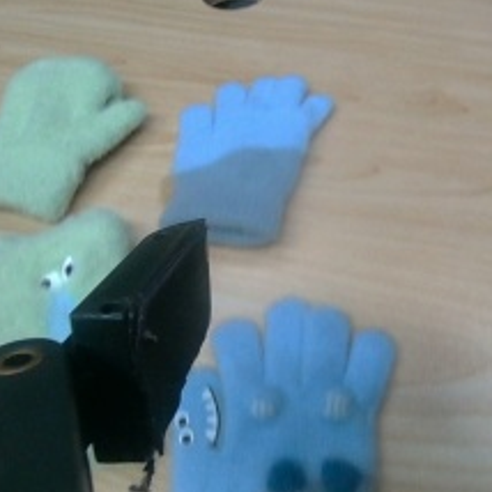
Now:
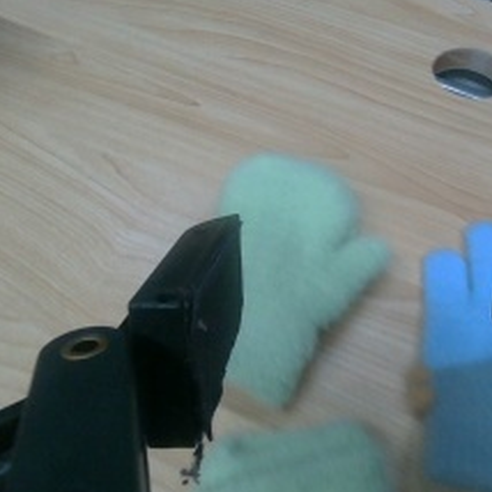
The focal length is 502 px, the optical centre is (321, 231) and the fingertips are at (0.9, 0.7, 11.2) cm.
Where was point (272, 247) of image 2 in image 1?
[44, 111]
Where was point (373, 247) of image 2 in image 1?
[131, 104]
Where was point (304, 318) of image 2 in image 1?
[67, 152]
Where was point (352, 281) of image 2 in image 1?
[112, 129]
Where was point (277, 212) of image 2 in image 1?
[48, 90]
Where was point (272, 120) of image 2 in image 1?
[63, 48]
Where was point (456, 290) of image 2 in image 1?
[203, 127]
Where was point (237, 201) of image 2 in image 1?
[18, 89]
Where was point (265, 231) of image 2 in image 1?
[39, 102]
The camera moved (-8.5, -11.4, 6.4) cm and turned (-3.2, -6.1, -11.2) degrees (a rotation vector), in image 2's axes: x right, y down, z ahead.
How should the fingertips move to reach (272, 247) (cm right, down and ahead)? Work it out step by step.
In image 1: (44, 111)
Lens distortion: small
Without the rotation = (44, 111) rotated by (3.2, 6.1, 11.2) degrees = (135, 42)
Parallax in y = 42 − 247 = -205 px
Pixels from centre = 42 − 231 = -189 px
Depth = (focal length × move down − pixels from centre × move ahead) / parallax = (502 × (-11.4) − (-189) × 6.4) / (-205) = (-5722.8 − (-1209.6)) / (-205) = -4513.2 / (-205) = 22.0 cm
Right of the camera = (x − centre x) × depth / focal length = (272 − 321) × 22.0 / 502 = -2.1 cm
Down from the camera = (y − centre y) × depth / focal length = (247 − 231) × 22.0 / 502 = 0.7 cm
From the fingertips = (right, down, depth) − fingertips = (-2.1, 0.7, 22.0) − (0.9, 0.7, 11.2) = (-3.0, 0.0, 10.8) cm
Between the fingers? no
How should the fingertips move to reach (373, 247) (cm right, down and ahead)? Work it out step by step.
In image 1: (131, 104)
Lens distortion: small
Without the rotation = (131, 104) rotated by (3.2, 6.1, 11.2) degrees = (217, 49)
Parallax in y = 49 − 247 = -198 px
Pixels from centre = 49 − 231 = -182 px
Depth = (focal length × move down − pixels from centre × move ahead) / parallax = (502 × (-11.4) − (-182) × 6.4) / (-198) = (-5722.8 − (-1164.8)) / (-198) = -4558 / (-198) = 23.0 cm
Right of the camera = (x − centre x) × depth / focal length = (373 − 321) × 23.0 / 502 = 2.4 cm
Down from the camera = (y − centre y) × depth / focal length = (247 − 231) × 23.0 / 502 = 0.7 cm
From the fingertips = (right, down, depth) − fingertips = (2.4, 0.7, 23.0) − (0.9, 0.7, 11.2) = (1.5, 0.0, 11.8) cm
Between the fingers? no
